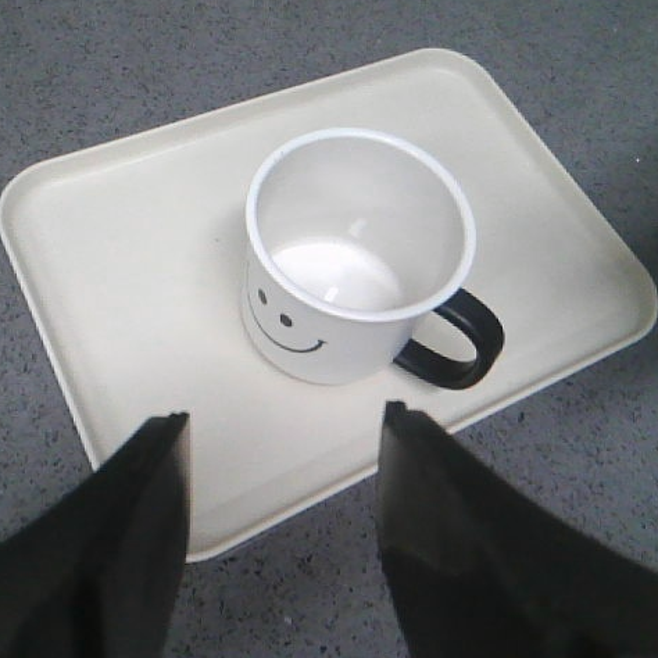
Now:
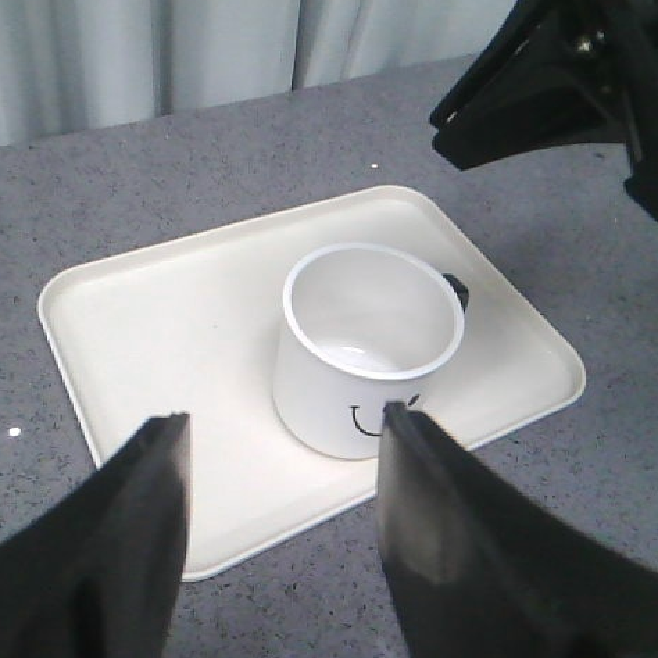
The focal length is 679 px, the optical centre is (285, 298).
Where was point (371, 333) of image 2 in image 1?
[405, 256]
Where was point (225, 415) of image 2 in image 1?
[228, 354]
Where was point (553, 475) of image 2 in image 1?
[609, 424]
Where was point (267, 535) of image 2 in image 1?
[278, 503]
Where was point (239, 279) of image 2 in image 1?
[244, 176]
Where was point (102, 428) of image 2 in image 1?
[81, 373]
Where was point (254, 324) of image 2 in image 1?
hidden
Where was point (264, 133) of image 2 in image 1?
out of view
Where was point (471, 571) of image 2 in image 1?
on the gripper
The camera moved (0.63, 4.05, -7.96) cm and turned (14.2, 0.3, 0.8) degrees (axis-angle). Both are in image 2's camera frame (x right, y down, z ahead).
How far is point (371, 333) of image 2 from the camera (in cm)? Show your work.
Match in image 1: (405, 256)
Lens distortion: small
With the camera's turn undone = (405, 256) rotated by (-14.2, -0.3, -0.8) degrees = (404, 424)
Parallax in y = 424 − 333 = 91 px
Pixels from centre = 424 − 298 = 126 px
Depth = (focal length × move down − pixels from centre × move ahead) / parallax = (679 × 4.05 − 126 × (-7.96)) / 91 = (2749.95 − (-1002.96)) / 91 = 3752.91 / 91 = 41.2 cm
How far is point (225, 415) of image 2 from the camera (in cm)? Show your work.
Match in image 1: (228, 354)
Lens distortion: small
With the camera's turn undone = (228, 354) rotated by (-14.2, -0.3, -0.8) degrees = (223, 532)
Parallax in y = 532 − 415 = 117 px
Pixels from centre = 532 − 298 = 234 px
Depth = (focal length × move down − pixels from centre × move ahead) / parallax = (679 × 4.05 − 234 × (-7.96)) / 117 = (2749.95 − (-1862.64)) / 117 = 4612.59 / 117 = 39.4 cm
